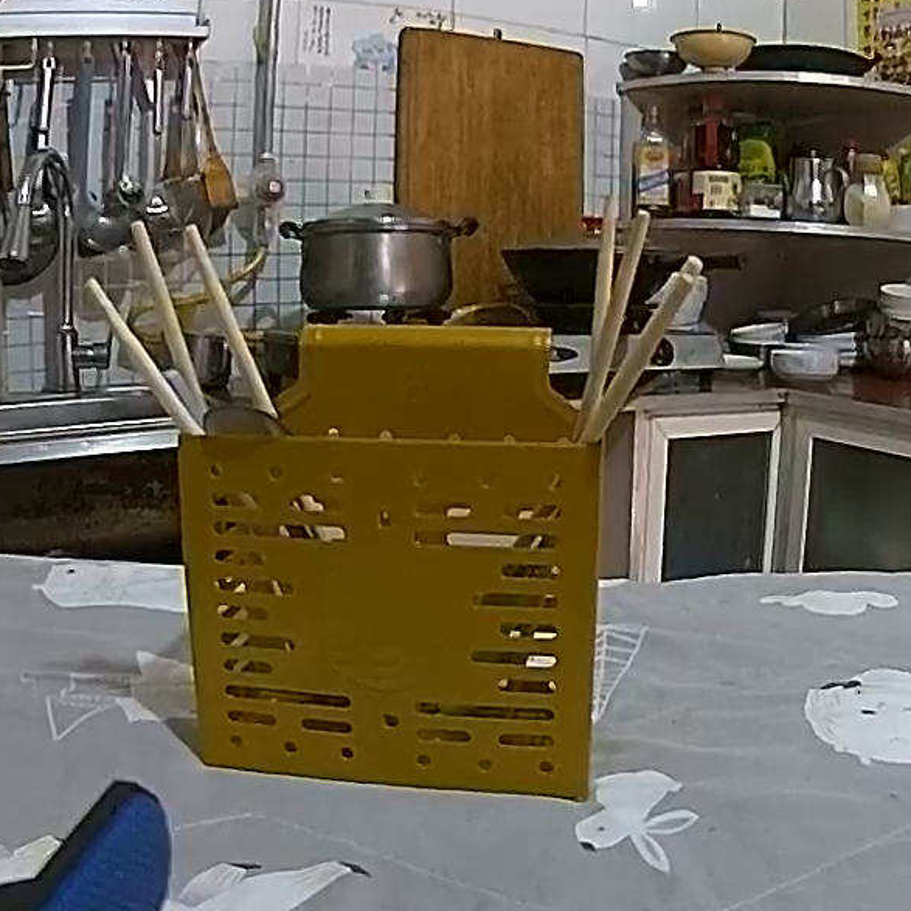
object width the yellow basket at (384, 565): 0.150 metres
the yellow basket at (384, 565) to the wooden chopstick at (168, 398) dist: 0.098 metres
